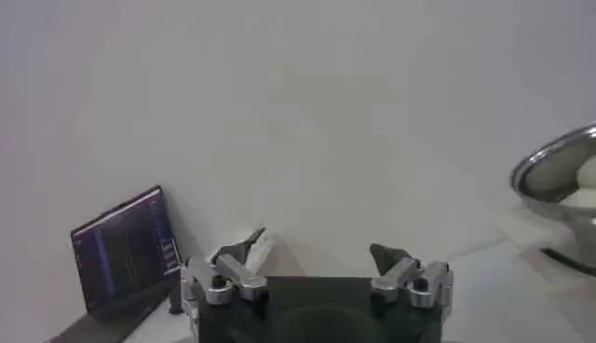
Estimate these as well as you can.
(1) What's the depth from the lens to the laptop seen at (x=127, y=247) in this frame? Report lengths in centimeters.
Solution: 84.3 cm
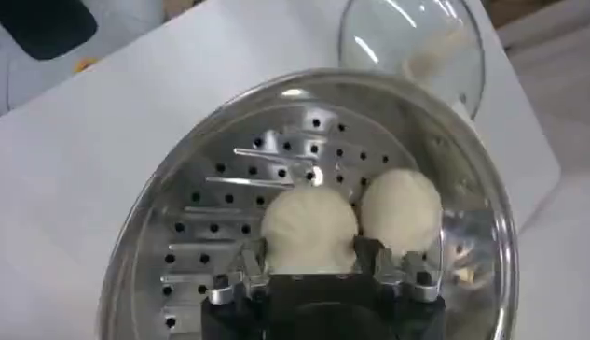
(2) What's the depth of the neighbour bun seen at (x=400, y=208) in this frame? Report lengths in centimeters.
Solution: 25.0 cm
